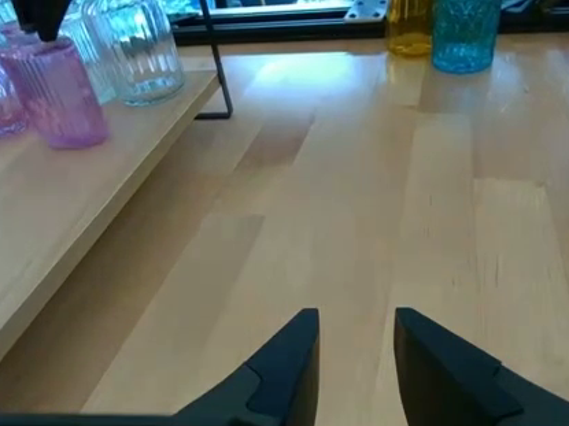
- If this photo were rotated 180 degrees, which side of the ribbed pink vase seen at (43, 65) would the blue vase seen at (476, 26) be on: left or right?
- Left
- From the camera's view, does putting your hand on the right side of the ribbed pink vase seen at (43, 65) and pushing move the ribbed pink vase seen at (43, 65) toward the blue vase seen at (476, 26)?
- No
